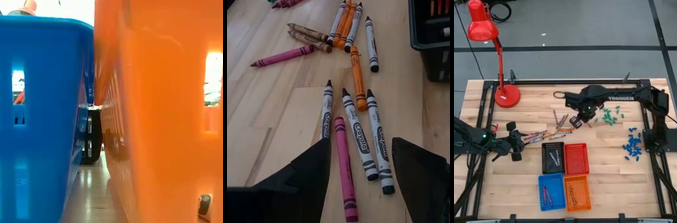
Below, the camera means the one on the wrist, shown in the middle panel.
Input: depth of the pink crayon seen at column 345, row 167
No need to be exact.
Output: Somewhere near 6 inches.
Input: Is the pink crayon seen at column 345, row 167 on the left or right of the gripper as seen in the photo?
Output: Should be left.
